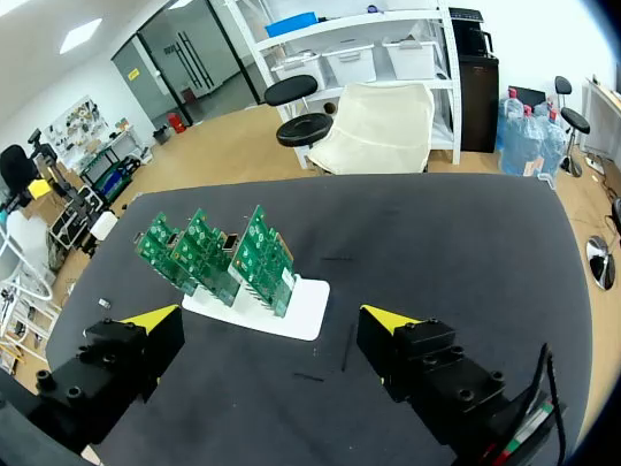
Let me check the distance from the surface at (377, 214) to the surface at (245, 302).
9.0 inches.

Straight-line distance, the surface at (243, 388) to the surface at (317, 24)?
57.0 inches.

How far off is the surface at (288, 261) from the surface at (98, 74)?
202.0 inches.

Depth estimate for the surface at (98, 107), please.
100.9 inches.

From where the camera is, is the surface at (243, 388) the more distant one compared to the surface at (377, 214)? (yes/no)
No.

